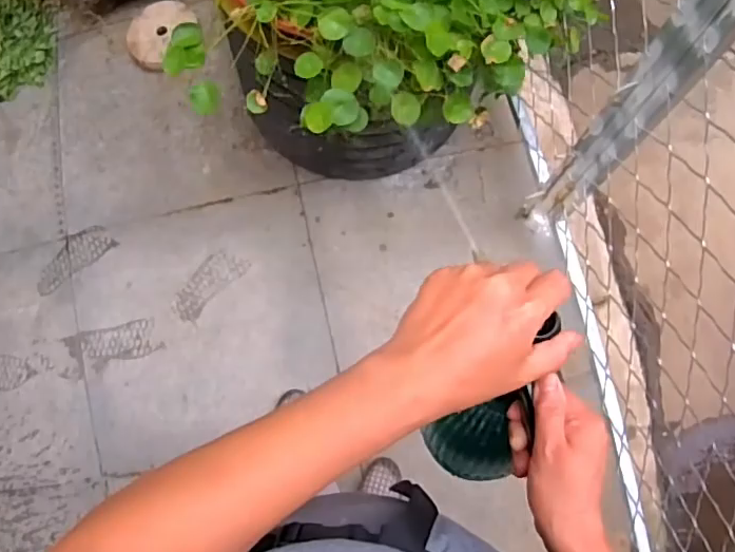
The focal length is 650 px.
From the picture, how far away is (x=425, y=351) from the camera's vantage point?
372 millimetres

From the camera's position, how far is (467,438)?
0.527 meters

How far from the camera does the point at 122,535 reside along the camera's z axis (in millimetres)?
327

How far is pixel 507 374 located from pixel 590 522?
0.449 ft

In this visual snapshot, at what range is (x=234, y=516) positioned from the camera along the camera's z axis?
342mm

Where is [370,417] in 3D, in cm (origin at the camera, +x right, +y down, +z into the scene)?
(0.2, 8.0, 36.3)

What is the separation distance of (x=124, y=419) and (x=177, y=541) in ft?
3.957

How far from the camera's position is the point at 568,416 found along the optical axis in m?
0.438

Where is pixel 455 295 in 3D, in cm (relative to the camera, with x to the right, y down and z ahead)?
(5.3, 1.2, 38.7)

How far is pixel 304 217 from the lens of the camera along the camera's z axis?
61.06 inches

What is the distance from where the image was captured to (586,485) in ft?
1.355

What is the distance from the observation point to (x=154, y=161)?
5.028 feet

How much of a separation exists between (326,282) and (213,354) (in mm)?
313

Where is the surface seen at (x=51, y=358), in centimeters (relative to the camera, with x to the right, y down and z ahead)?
(-76.8, 20.7, 143.9)

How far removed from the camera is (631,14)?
1.830m
